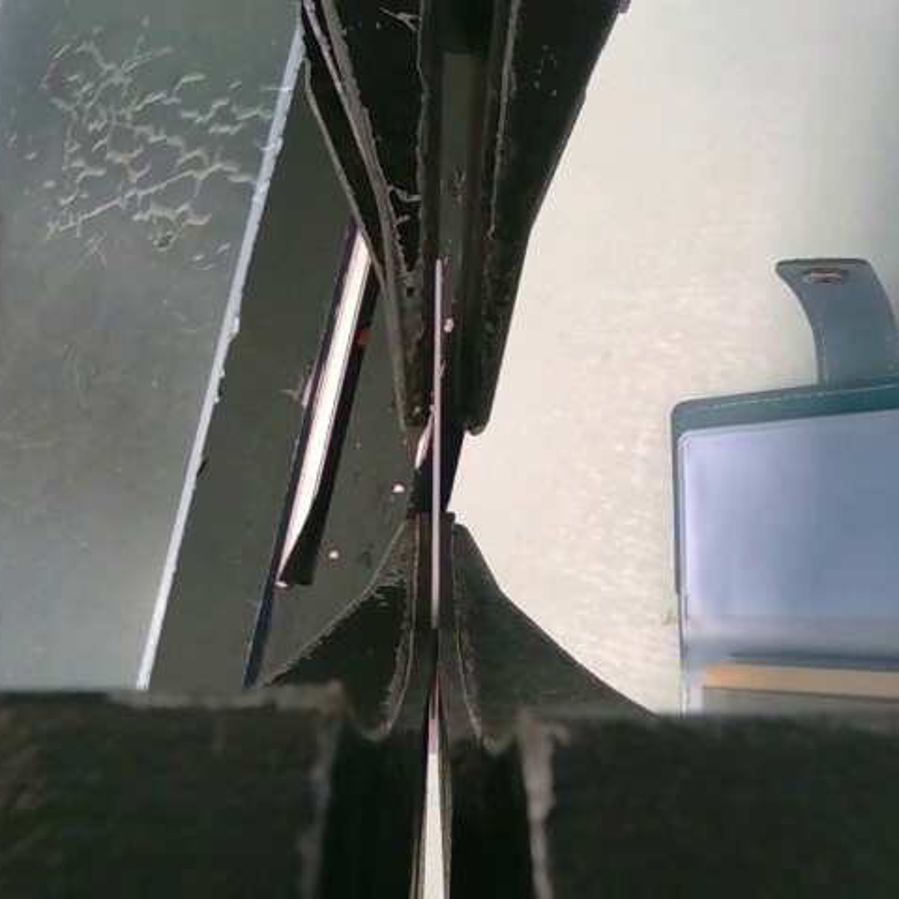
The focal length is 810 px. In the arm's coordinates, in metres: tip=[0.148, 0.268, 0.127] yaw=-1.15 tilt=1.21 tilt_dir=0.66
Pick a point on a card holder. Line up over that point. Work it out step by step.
Card holder: at (896, 551)
Spot straight below the gripper: (645, 585)
Gap right in the image ≈ 0.070 m
Gap up in the image ≈ 0.005 m
Image right, in the arm's axes = (cos(yaw), sin(yaw)) = (cos(-1.15), sin(-1.15)) = (0.408, -0.913)
Image up, in the arm's axes = (-sin(yaw), cos(yaw)) = (0.913, 0.408)
Move = gap right * image right + gap up * image up = 0.070 * (0.408, -0.913) + 0.005 * (0.913, 0.408) = (0.033, -0.062) m
New position = tip + move = (0.148, 0.268) + (0.033, -0.062) = (0.181, 0.206) m
Length of the move = sqrt(0.033^2 + (-0.062)^2) = 0.070 m
Lined up to begin with (within 0.02 m)? 0.070 >= 0.02, so no
